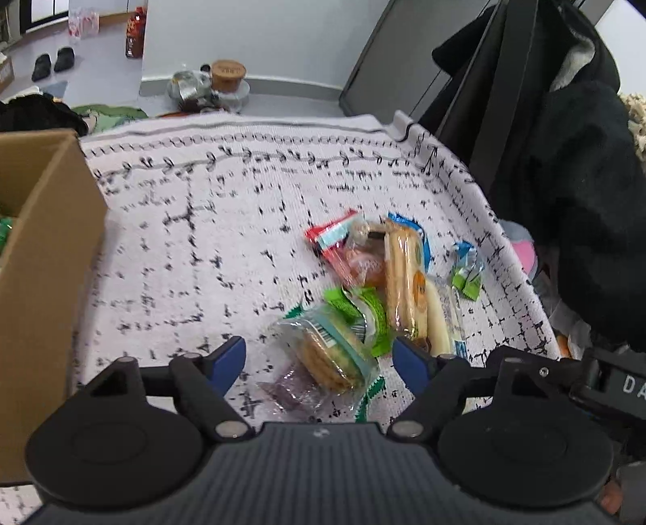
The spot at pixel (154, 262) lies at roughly 0.204 meters from the camera.
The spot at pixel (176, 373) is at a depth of 0.082 meters.
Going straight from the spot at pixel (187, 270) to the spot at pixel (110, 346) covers 0.082 meters.
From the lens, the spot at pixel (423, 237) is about 0.264 meters away.
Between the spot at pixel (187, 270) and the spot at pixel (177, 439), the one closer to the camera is the spot at pixel (177, 439).
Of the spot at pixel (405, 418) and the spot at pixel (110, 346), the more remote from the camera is the spot at pixel (110, 346).
